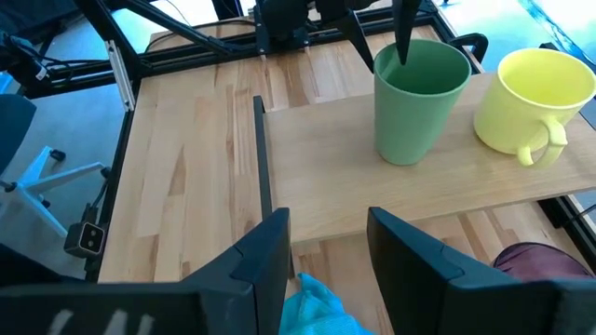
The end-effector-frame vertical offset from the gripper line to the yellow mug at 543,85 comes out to 25 mm up.
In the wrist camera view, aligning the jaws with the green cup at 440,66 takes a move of 138 mm right and 44 mm up.
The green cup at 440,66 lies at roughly 330 mm from the camera.
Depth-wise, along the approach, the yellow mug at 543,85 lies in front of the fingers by 250 mm.
